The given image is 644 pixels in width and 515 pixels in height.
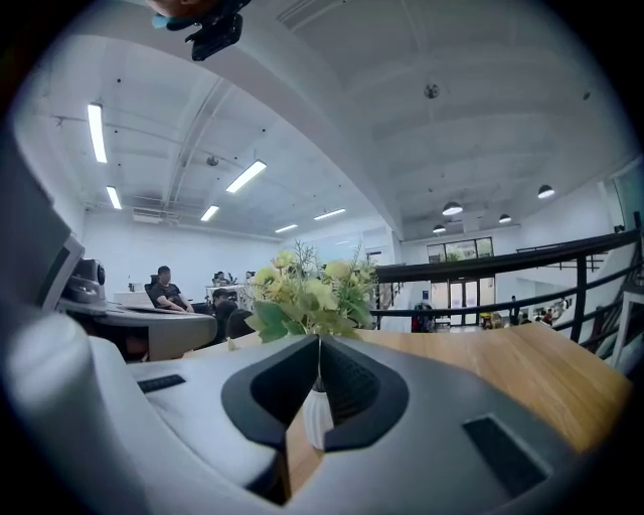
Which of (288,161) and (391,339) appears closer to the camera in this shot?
(391,339)

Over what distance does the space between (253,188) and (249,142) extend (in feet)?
6.19

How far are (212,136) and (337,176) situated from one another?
3251mm

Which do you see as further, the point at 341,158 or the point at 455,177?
the point at 455,177

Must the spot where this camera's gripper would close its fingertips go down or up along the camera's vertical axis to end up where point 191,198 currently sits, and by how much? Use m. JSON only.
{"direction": "up", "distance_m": 1.963}

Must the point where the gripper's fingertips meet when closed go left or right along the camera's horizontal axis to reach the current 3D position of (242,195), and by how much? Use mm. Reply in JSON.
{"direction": "left", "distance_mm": 2626}

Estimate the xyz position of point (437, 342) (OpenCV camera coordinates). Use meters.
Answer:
(0.428, 0.318, 0.439)

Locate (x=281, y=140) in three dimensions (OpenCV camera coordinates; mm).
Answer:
(-819, -2366, 2594)

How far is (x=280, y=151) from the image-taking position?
2907 mm

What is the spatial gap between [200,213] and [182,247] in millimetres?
1415

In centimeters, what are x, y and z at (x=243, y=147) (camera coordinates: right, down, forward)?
(-164.3, -229.1, 257.0)

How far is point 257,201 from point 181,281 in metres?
3.94

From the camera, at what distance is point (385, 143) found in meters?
2.74

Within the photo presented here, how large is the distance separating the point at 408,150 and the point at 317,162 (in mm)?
2218

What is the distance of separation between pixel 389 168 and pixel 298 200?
325.3 centimetres

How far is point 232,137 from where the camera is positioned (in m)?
2.23

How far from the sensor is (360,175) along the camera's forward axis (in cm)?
179.5

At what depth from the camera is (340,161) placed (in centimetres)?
151.3

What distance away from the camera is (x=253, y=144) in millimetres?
2560

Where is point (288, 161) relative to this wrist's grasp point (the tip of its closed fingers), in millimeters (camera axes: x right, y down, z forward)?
(-802, -2369, 3191)

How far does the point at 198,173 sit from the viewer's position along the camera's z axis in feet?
9.72

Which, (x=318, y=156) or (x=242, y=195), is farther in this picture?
(x=242, y=195)

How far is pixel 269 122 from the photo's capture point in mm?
2105

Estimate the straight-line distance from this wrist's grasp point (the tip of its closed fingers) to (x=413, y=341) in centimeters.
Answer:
59.1

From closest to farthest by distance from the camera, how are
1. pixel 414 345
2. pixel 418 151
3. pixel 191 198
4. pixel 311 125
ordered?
pixel 414 345 < pixel 311 125 < pixel 418 151 < pixel 191 198

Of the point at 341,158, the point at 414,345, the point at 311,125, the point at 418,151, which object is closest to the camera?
the point at 414,345

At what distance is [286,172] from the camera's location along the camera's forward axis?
3.72m
